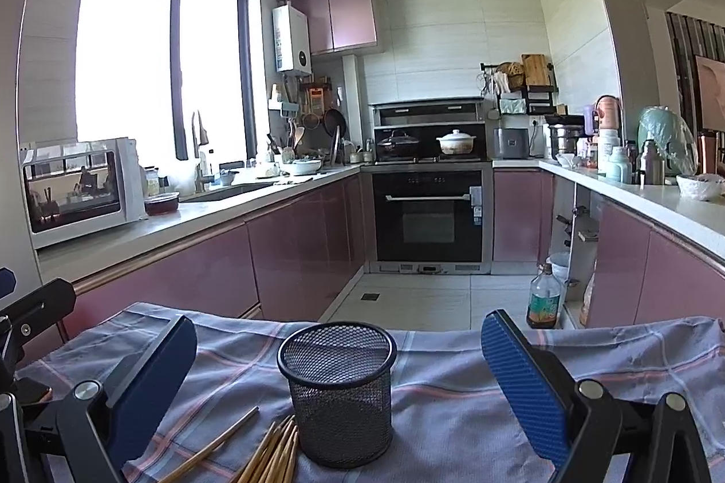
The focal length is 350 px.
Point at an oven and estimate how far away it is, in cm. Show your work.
Location: (432, 212)
Edge pixels: (372, 219), (491, 218)
Apparent size = √((491 − 372)² + (219 − 218)²) = 119 px
Actual size ≈ 81.4 cm
Depth = focal length × actual size / apparent size = 350 × 81.4 / 119 = 239.4 cm
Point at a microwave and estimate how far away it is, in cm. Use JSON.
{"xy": [82, 189], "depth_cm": 72.3}
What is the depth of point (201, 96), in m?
1.875
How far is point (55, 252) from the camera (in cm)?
62.7
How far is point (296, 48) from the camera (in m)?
2.380
